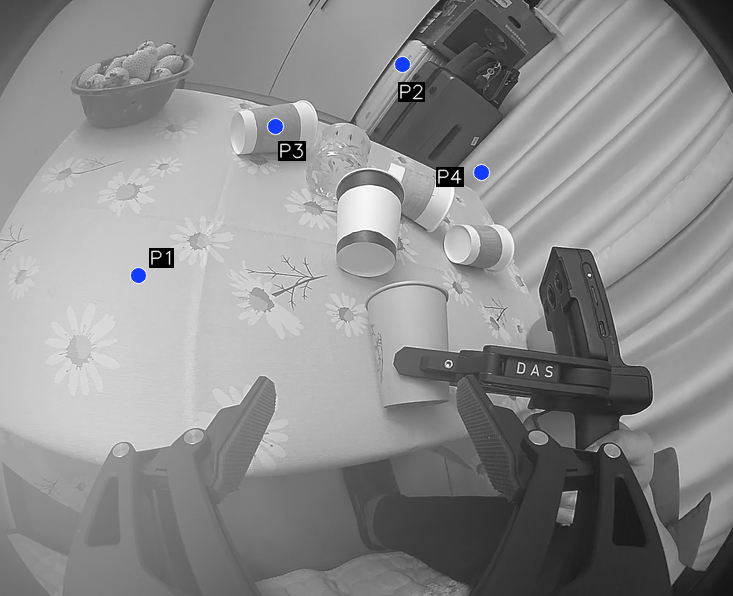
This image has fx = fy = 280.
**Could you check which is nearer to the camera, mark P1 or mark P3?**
mark P1

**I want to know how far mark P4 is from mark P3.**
approx. 1140 mm

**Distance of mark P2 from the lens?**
approx. 1020 mm

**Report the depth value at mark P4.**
approx. 1117 mm

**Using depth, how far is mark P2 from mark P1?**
approx. 1507 mm

